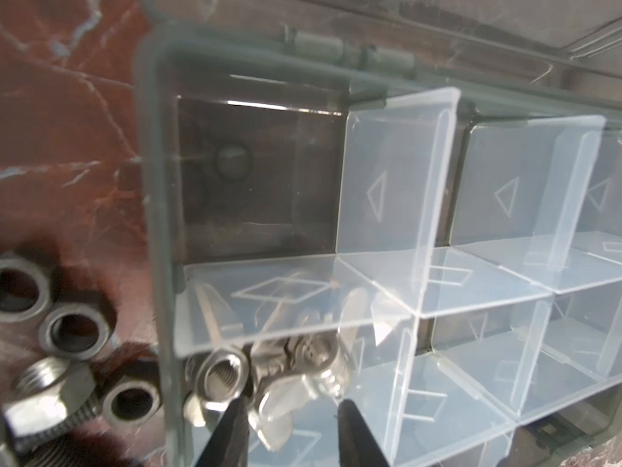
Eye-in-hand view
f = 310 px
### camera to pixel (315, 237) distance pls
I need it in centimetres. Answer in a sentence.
The distance between the lens and pixel (315, 237) is 14 cm.

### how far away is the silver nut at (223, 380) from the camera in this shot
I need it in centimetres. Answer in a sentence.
The camera sees the silver nut at (223, 380) at a depth of 10 cm.

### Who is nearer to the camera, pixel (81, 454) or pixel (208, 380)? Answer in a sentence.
Of pixel (81, 454) and pixel (208, 380), nearest the camera position is pixel (208, 380).

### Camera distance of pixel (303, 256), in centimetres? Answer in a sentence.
The distance from the camera to pixel (303, 256) is 14 cm.

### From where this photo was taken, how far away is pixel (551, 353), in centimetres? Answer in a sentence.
The distance from the camera to pixel (551, 353) is 20 cm.

